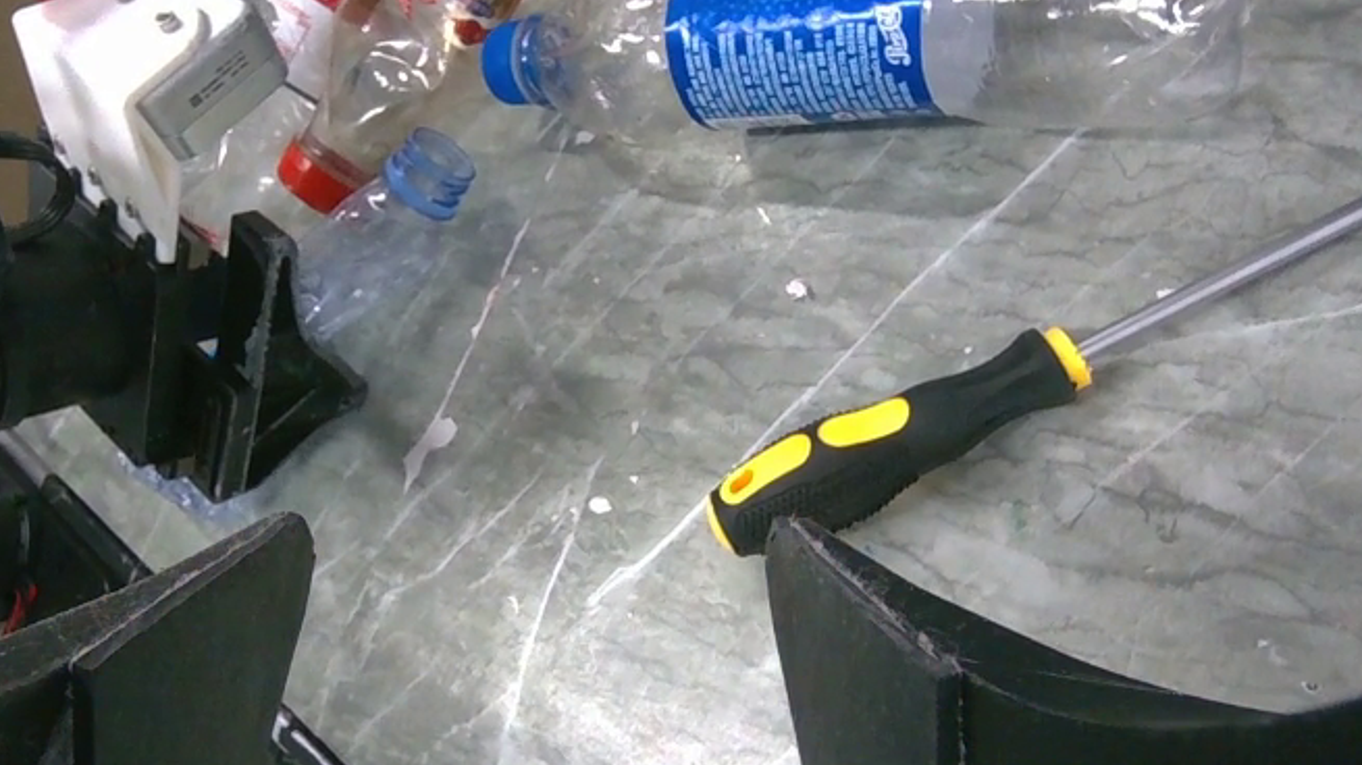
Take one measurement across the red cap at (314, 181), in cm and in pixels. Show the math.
Actual size ≈ 3.2 cm
Endpoints: (280, 158), (342, 200)
Size in pixels = √((342 - 280)² + (200 - 158)²) = 75 px
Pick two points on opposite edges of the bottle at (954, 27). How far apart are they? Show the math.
Actual size ≈ 22.8 cm
Endpoints: (489, 44), (1241, 17)
Size in pixels = √((1241 - 489)² + (44 - 17)²) = 752 px
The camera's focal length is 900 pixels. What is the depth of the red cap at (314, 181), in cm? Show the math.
Distance = focal length × actual size / size in pixels = 900 × 3.2 / 75 = 38.4 cm
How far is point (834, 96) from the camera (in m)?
0.247
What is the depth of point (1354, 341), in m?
0.203
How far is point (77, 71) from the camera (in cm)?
22.4
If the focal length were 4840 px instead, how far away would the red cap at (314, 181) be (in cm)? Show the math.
Distance = focal length × actual size / size in pixels = 4840 × 3.2 / 75 = 206.5 cm
